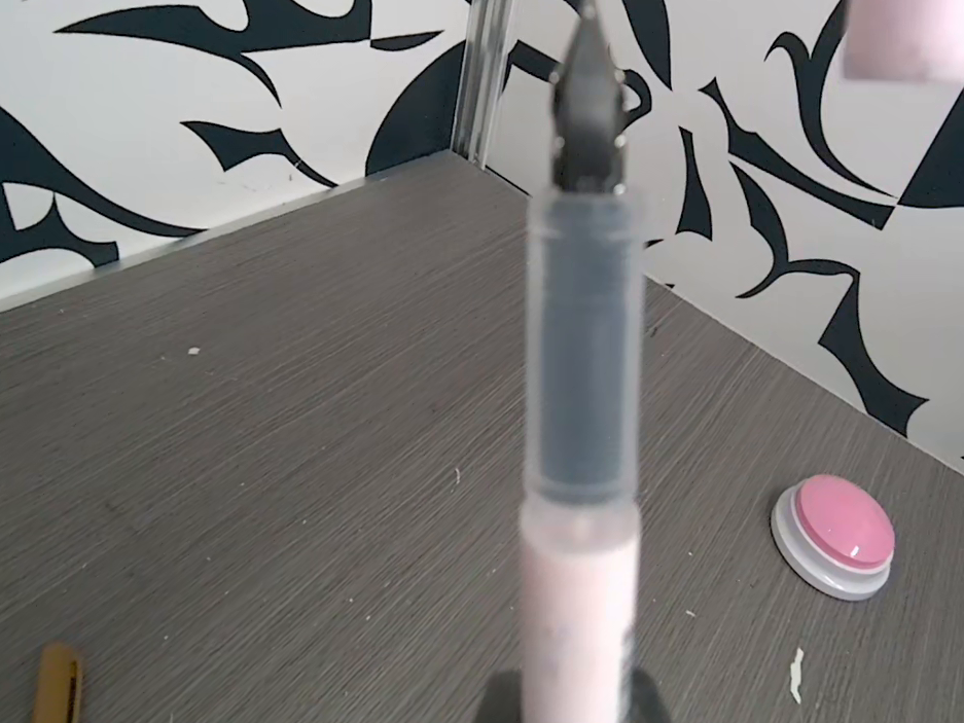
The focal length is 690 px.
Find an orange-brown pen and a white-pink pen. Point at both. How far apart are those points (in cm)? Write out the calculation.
Orange-brown pen: pixel (56, 702), depth ≈ 31.3 cm
White-pink pen: pixel (584, 643), depth ≈ 6.5 cm
Offset across the image ≈ 26.9 cm
Depth offset = 31.3 - 6.5 = 24.8 cm
Straight-line distance = √(offset across the image² + depth offset²) = √(26.9² + 24.8²) = 36.6 cm
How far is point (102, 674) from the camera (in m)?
0.336
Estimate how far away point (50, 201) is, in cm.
51.6
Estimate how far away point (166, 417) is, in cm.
45.3
